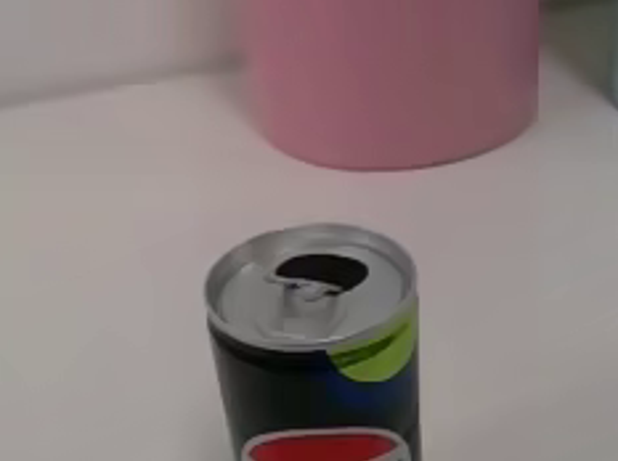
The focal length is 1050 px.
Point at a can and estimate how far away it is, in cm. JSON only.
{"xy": [319, 427], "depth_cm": 25.0}
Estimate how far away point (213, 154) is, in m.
0.535
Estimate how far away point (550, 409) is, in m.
0.362
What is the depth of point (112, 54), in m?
0.601
